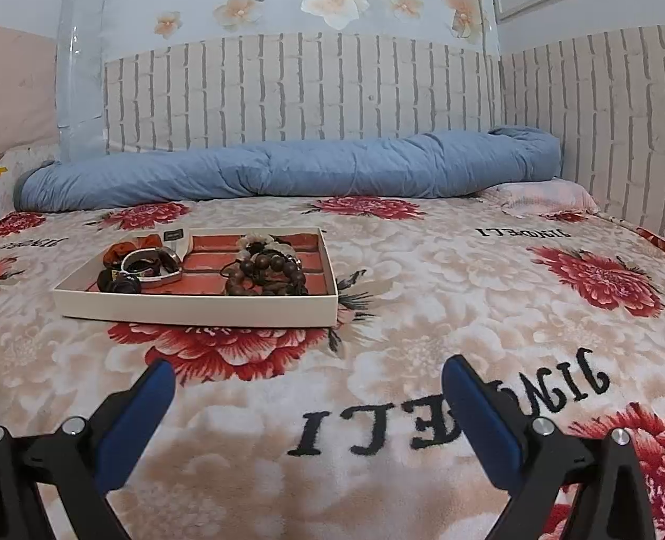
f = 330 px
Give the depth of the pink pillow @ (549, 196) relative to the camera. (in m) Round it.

0.82 m from the camera.

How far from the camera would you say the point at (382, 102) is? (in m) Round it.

About 1.22 m.

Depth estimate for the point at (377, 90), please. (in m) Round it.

1.20 m.

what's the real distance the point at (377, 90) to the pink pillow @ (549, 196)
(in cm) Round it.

I'd say 80 cm.

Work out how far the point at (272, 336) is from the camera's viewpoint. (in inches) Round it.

It's about 12 in away.

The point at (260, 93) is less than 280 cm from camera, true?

Yes.

